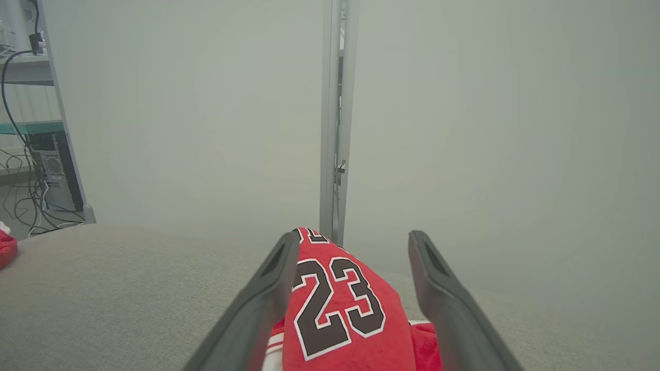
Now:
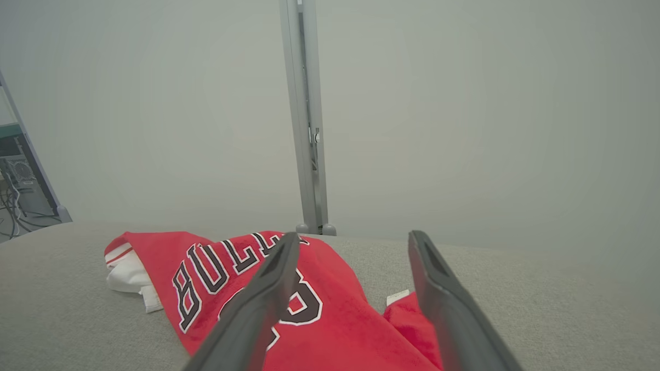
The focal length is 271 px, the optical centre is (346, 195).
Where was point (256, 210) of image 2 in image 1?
[274, 229]
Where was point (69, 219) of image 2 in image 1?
[93, 218]
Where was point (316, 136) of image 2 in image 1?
[342, 166]
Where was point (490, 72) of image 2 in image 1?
[512, 122]
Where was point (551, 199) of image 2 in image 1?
[565, 249]
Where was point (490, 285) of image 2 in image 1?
[503, 331]
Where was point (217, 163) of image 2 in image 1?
[243, 180]
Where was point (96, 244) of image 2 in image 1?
[127, 249]
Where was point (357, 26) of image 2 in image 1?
[389, 70]
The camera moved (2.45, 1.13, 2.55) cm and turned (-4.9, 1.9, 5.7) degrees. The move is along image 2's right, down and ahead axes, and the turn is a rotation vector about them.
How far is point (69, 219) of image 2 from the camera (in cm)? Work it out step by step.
Same point in image 1: (93, 218)
Lens distortion: too large to triangulate
Depth ~ 97.6 cm
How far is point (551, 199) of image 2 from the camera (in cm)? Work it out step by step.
Same point in image 1: (565, 249)
Lens distortion: too large to triangulate
Depth ~ 58.8 cm
